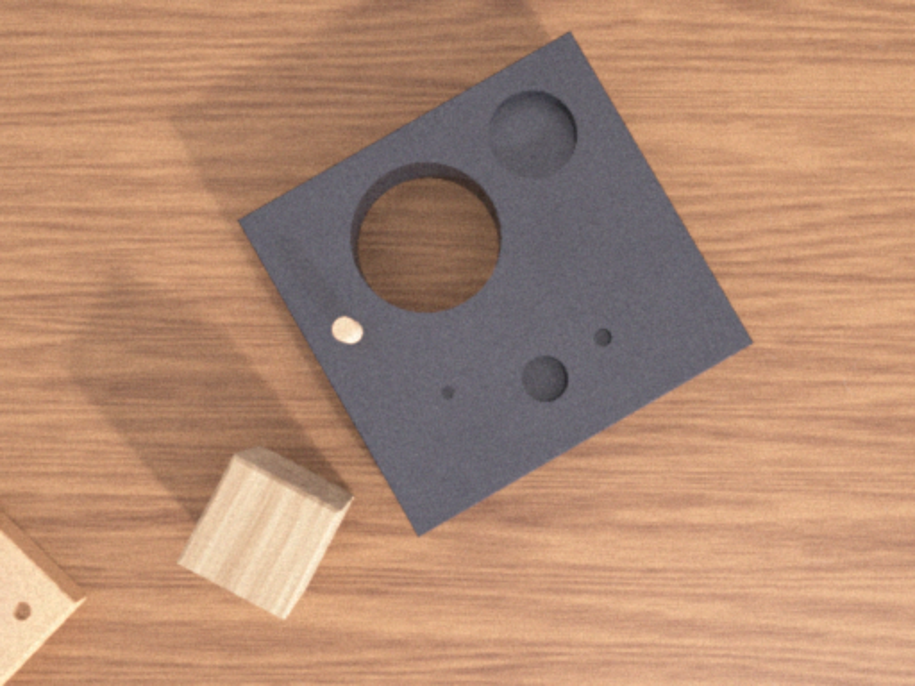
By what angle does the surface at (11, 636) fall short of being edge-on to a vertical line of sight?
90 deg

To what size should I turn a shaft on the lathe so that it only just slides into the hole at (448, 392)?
0.004 m

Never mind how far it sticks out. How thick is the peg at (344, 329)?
0.008 m

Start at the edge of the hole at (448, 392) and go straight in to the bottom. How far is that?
0.004 m

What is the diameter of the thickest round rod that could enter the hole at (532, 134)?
0.030 m

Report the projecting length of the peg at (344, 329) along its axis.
0.016 m

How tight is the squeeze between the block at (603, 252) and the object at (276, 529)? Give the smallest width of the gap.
0.015 m

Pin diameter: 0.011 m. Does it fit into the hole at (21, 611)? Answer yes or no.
no

